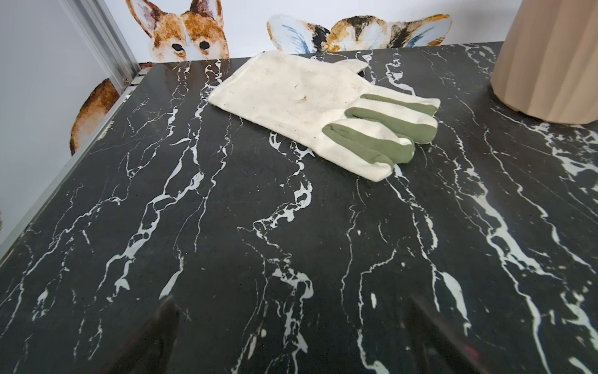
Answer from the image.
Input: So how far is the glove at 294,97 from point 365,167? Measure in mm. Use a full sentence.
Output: Taking depth into account, the glove at 294,97 and point 365,167 are 136 mm apart.
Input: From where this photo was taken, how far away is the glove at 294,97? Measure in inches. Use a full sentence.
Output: The estimated depth of the glove at 294,97 from the camera is 11.4 in.
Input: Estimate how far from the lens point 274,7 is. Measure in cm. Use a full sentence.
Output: Looking through the camera, point 274,7 is about 34.6 cm away.
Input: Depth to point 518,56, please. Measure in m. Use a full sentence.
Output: From the viewpoint of this photo, point 518,56 is 0.231 m away.
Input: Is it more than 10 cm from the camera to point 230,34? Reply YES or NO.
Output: YES
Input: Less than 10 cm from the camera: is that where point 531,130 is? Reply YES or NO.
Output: NO
